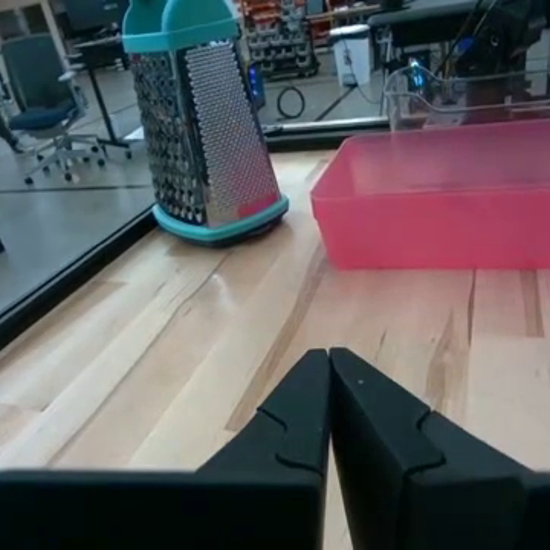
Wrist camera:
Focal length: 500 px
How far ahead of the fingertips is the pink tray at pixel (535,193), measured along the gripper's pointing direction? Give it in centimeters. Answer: About 24.5 cm.
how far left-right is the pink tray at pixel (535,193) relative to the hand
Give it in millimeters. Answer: Right 163 mm.
